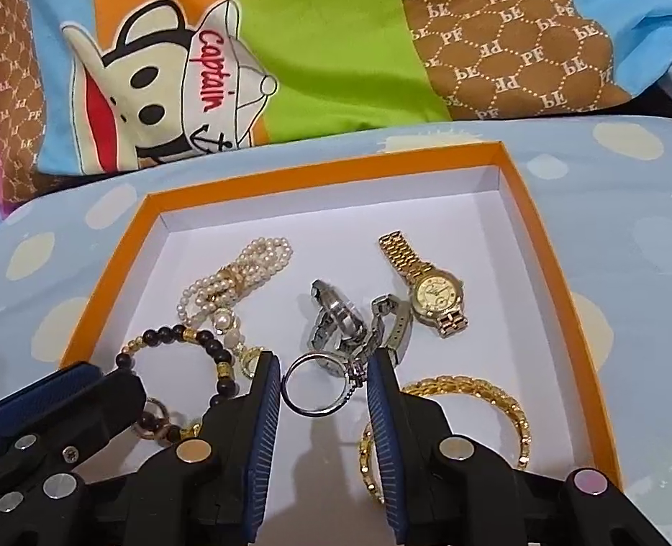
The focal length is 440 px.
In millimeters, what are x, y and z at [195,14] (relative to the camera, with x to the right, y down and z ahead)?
(-125, -231, 338)

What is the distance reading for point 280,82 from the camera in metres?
0.35

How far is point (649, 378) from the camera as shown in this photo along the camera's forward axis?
0.14 m

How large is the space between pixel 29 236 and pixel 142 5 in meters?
0.23

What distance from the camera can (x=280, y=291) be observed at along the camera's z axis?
0.21 m

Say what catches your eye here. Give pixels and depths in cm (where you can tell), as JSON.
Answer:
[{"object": "orange box", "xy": [559, 277], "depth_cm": 15.0}, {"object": "silver ring", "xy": [318, 385]}]

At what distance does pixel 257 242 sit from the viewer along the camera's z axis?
9.17 inches

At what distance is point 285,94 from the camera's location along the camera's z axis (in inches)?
13.85

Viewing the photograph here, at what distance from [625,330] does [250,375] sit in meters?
0.16

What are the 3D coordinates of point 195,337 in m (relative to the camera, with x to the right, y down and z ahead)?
(-0.065, 0.030, 0.199)

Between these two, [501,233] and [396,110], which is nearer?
[501,233]

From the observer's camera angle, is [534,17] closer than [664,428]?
No

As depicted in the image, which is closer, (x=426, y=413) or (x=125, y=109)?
(x=426, y=413)

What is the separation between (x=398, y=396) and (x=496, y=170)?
165mm

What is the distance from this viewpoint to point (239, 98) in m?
0.35

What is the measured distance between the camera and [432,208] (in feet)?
0.76

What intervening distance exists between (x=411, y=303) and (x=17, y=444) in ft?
0.50

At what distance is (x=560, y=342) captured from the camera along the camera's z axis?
149 mm
